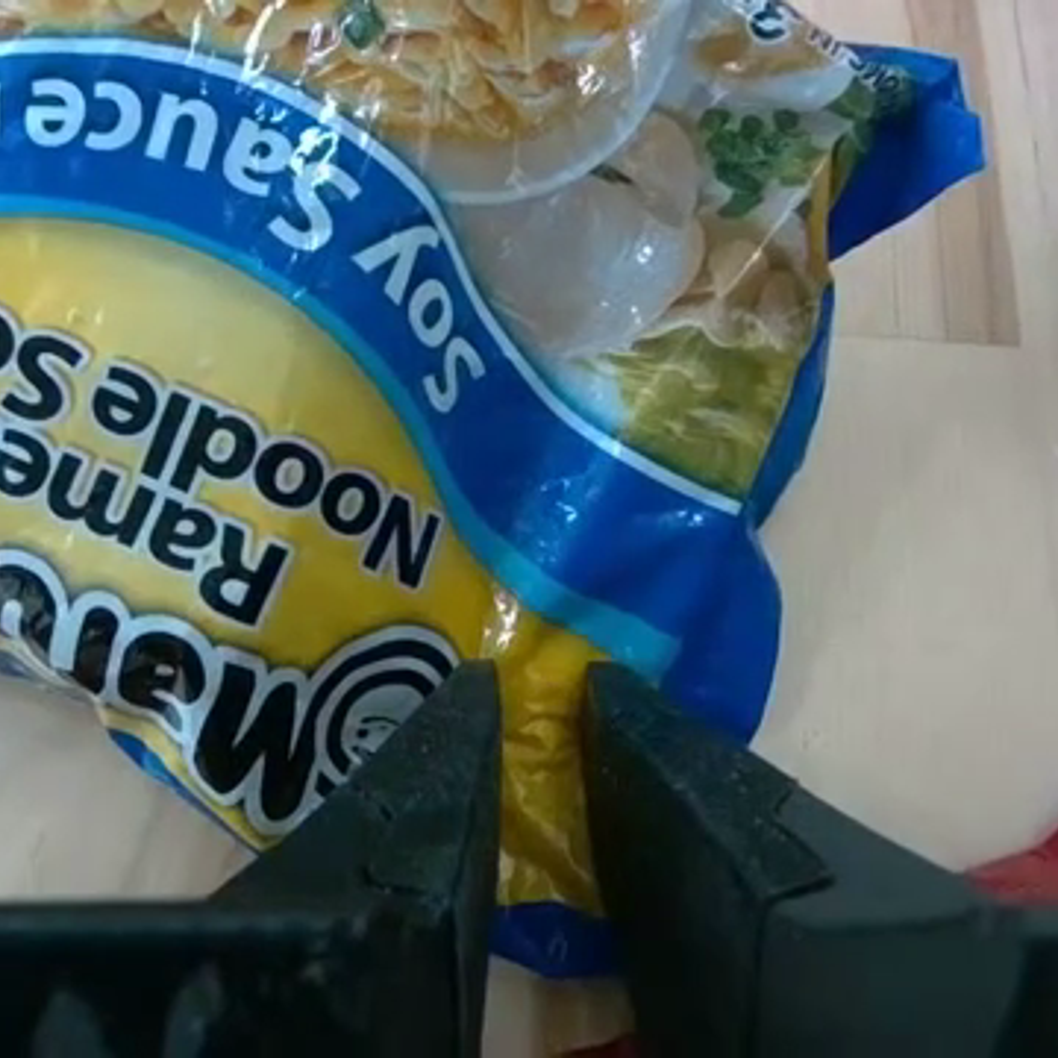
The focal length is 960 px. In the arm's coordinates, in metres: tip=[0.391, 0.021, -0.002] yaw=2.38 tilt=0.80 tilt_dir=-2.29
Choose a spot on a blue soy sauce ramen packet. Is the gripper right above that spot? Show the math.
Blue soy sauce ramen packet: pixel (301, 442)
Spot straight below the gripper: (543, 704)
Offset right in the picture ≈ -0.023 m
Offset up in the picture ≈ 0.015 m
Picture right, in the arm's axes = (cos(yaw), sin(yaw)) = (cos(2.38), sin(2.38)) = (-0.724, 0.690)
Picture up, in the arm's axes = (-sin(yaw), cos(yaw)) = (-0.690, -0.724)
Move = offset right × picture right + offset up × picture up = -0.023 × (-0.724, 0.690) + 0.015 × (-0.690, -0.724) = (0.006, -0.027) m
Goal = tip + move = (0.391, 0.021) + (0.006, -0.027) = (0.397, -0.006) m
Distance to move = √(0.006² + (-0.027)²) = 0.028 m
Lined up (within 0.02 m)? 0.028 ≥ 0.02, so no
